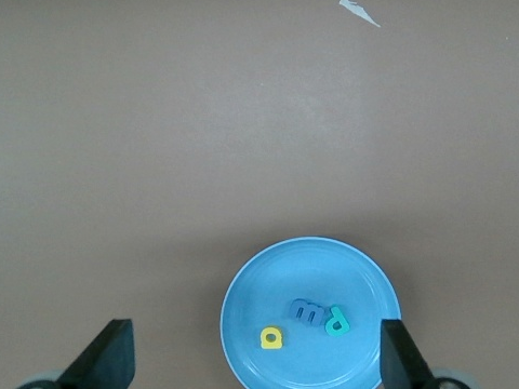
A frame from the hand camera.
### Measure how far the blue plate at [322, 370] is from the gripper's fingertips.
35.5 centimeters.

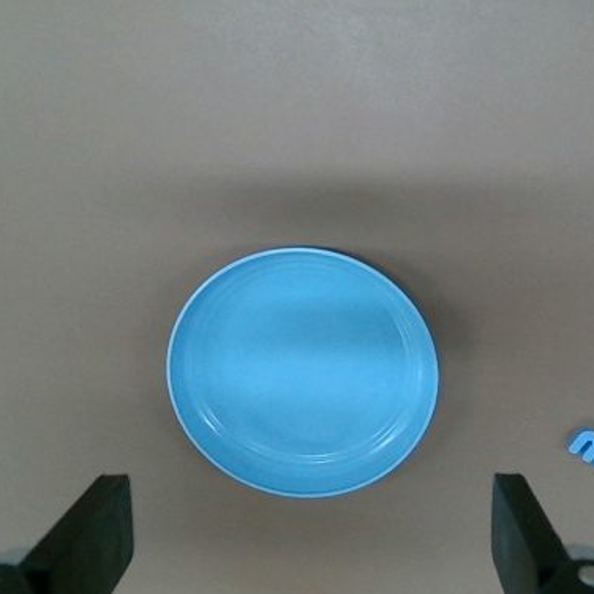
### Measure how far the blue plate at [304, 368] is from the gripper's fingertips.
30.1 centimeters.

